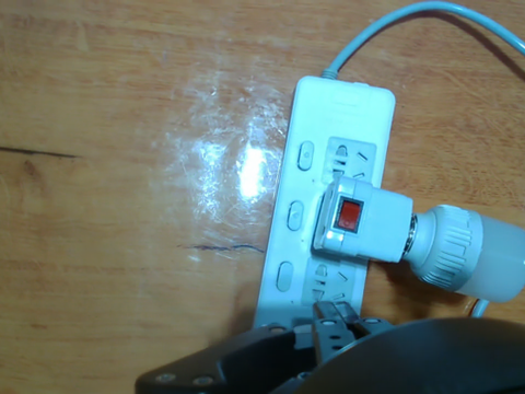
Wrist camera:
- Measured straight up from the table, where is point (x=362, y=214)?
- 9.4 centimeters
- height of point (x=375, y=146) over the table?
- 3.2 centimeters
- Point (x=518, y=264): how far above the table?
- 9.2 centimeters
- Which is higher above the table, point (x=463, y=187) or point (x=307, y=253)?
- Point (x=307, y=253)
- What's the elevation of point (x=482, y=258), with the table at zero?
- 9.5 centimeters
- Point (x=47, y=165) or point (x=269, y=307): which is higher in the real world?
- Point (x=269, y=307)
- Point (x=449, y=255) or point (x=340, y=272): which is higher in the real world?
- Point (x=449, y=255)
